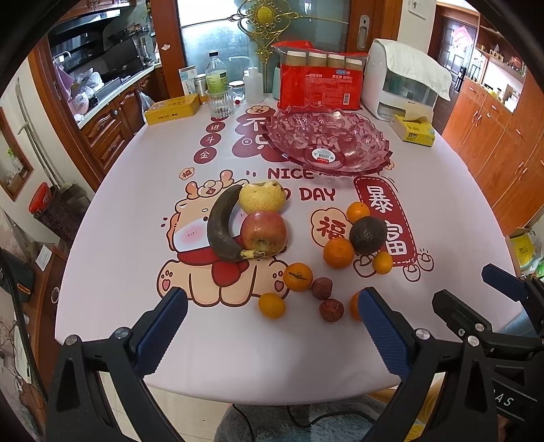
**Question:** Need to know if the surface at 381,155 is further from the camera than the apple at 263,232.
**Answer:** yes

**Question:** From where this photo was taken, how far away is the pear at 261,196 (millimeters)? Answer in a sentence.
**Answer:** It's roughly 305 millimetres from the lens.

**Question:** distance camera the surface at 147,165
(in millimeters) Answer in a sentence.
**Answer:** That's 444 millimetres.

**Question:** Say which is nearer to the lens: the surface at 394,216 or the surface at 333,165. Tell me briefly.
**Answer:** The surface at 394,216, it seems.

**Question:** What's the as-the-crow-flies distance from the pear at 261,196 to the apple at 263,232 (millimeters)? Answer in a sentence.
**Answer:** That's roughly 63 millimetres.

